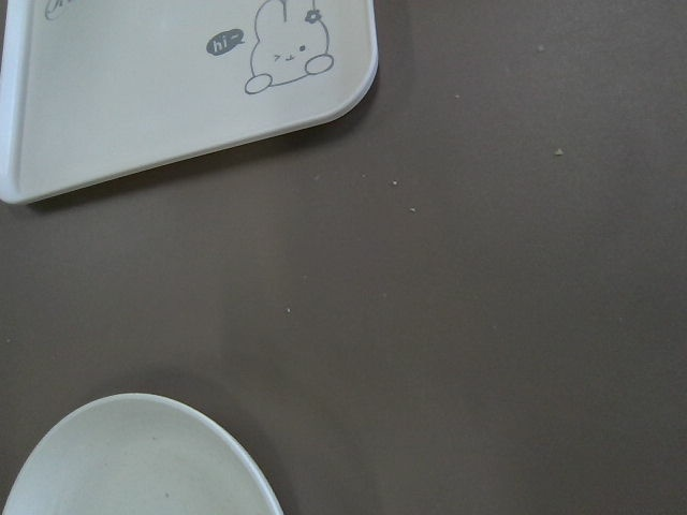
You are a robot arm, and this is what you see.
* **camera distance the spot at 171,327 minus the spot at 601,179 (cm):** 7.6
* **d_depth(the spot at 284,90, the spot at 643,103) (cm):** 7.4
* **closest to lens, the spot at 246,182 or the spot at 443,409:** spot at 443,409
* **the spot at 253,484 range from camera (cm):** 23.3
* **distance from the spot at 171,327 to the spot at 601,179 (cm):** 24.6
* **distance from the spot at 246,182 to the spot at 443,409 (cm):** 17.0
